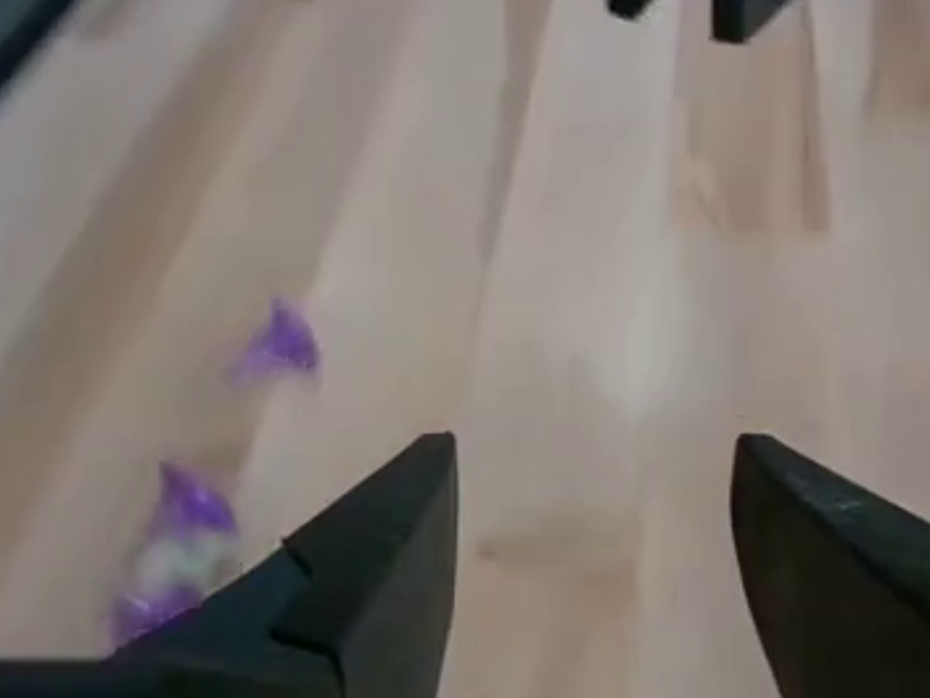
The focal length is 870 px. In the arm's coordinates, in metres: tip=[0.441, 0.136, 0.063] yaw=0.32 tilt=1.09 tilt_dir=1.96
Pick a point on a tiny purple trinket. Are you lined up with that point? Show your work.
Tiny purple trinket: pixel (284, 347)
Where the gripper would land, going straight down: (635, 674)
Error right in the image ≈ -0.080 m
Error up in the image ≈ 0.081 m
Image right, in the arm's axes = (cos(yaw), sin(yaw)) = (cos(0.32), sin(0.32)) = (0.949, 0.315)
Image up, in the arm's axes = (-sin(yaw), cos(yaw)) = (-0.315, 0.949)
Move = error right * image right + error up * image up = -0.080 * (0.949, 0.315) + 0.081 * (-0.315, 0.949) = (-0.101, 0.052) m
New position = tip + move = (0.441, 0.136) + (-0.101, 0.052) = (0.340, 0.188) m
Length of the move = sqrt((-0.101)^2 + 0.052^2) = 0.114 m
Lined up (within 0.02 m)? 0.114 >= 0.02, so no
